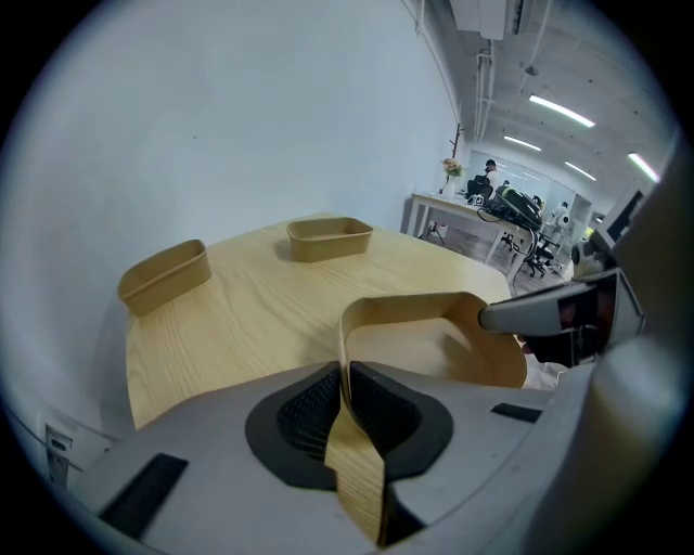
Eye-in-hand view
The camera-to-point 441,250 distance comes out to 38.0 centimetres.
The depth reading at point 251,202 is 36.6 centimetres.
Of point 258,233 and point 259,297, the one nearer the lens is point 259,297.
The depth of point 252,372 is 13.0 centimetres.
